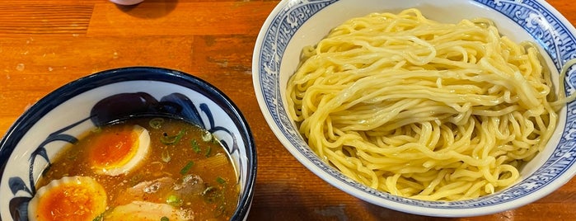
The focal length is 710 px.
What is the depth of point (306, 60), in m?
0.611
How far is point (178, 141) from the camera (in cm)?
50.2
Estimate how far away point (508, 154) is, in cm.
56.1
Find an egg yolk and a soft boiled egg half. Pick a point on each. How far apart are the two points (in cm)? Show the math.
Egg yolk: pixel (114, 148), depth: about 49.8 cm
Soft boiled egg half: pixel (119, 150), depth: about 49.8 cm
Difference in the image plane: about 0.4 cm
Depth difference = 49.8 - 49.8 = 0.0 cm
Distance = sqrt(difference in the image plane^2 + depth difference^2) = sqrt(0.4^2 + 0.0^2) = 0.4 cm
